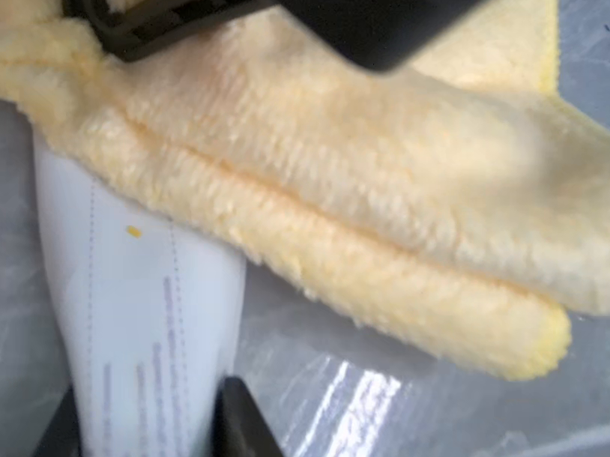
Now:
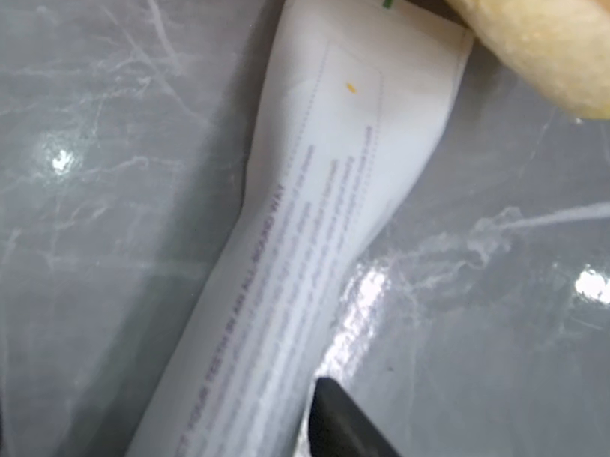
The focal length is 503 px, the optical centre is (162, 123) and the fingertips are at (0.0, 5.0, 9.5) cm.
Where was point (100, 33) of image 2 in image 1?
[12, 231]
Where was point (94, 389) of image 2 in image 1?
out of view
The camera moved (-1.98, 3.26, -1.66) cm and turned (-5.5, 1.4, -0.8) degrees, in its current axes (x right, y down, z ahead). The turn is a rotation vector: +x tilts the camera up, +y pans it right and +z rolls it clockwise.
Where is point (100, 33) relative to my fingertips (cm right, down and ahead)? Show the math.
Match in image 1: (12, 231)
Lens distortion: small
With the camera's turn undone = (12, 231) rotated by (5.5, -1.4, 0.8) degrees = (0, 180)
Shift in y = 180 - 33 = 147 px
Pixels from centre = 180 - 123 = 57 px
Depth = (focal length · move down - pixels from centre · move ahead) / shift = (503 · 3.26 - 57 · (-1.66)) / 147 = (1639.78 - (-94.62)) / 147 = 1734.4 / 147 = 11.8 cm
Right of the camera = (x - centre x) · depth / focal length = (100 - 162) · 11.8 / 503 = -1.5 cm
Down from the camera = (y - centre y) · depth / focal length = (33 - 123) · 11.8 / 503 = -2.1 cm
Offset = (right, down, depth) - fingertips = (-1.5, -2.1, 11.8) - (0.0, 5.0, 9.5) = (-1.5, -7.1, 2.3) cm
Is that point where the fingertips would close? no
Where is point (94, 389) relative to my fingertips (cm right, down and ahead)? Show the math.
Match in image 1: out of view, so can't triangulate
Depth ≈ 10.2 cm
Right of the camera ≈ -1.4 cm
Down from the camera ≈ 5.1 cm
Offset = (right, down, depth) - fingertips = (-1.4, 5.1, 10.2) - (0.0, 5.0, 9.5) = (-1.4, 0.1, 0.7) cm
Is that point where the fingertips would close? maybe
